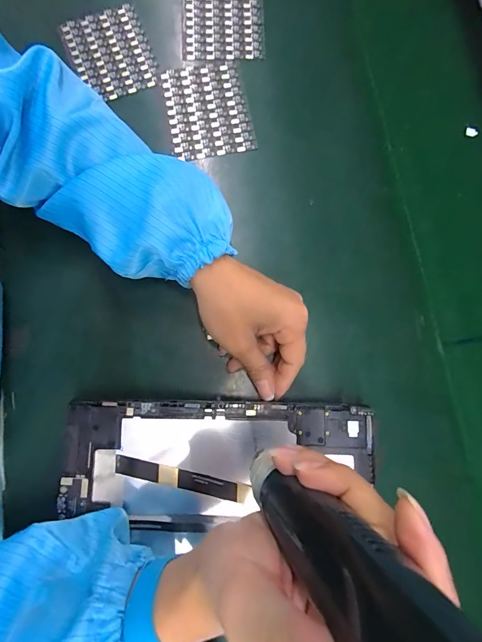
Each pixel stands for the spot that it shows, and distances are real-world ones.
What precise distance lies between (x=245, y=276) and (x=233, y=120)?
0.591 feet

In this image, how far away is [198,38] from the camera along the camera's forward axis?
332 mm

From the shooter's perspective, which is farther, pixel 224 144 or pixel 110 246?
pixel 224 144

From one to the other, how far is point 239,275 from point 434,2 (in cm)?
43.3

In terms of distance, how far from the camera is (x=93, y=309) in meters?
0.303

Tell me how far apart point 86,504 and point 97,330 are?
13.6 centimetres

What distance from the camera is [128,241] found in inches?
9.11

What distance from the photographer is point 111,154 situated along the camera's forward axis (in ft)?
0.794

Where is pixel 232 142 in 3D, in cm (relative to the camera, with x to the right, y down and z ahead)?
(-1.0, -17.4, 32.4)

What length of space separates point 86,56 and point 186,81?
0.106 meters

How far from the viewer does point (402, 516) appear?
13.8cm

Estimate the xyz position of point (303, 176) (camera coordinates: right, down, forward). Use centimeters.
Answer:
(6.6, -16.2, 37.9)

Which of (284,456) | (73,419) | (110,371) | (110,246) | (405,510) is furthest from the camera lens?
(110,371)

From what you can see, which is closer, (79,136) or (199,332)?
(79,136)

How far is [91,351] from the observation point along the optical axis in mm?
300

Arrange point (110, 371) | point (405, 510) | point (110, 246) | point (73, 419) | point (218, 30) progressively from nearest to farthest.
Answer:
point (405, 510)
point (110, 246)
point (73, 419)
point (110, 371)
point (218, 30)

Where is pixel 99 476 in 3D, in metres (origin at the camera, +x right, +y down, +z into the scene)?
(-0.112, 0.118, 0.267)

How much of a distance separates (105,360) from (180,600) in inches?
7.39

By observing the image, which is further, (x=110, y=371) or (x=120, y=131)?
(x=110, y=371)

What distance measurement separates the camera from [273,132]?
1.182 feet

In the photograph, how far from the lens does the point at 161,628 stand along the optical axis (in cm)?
17.4

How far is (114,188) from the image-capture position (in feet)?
0.769

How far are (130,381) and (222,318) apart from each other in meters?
0.112
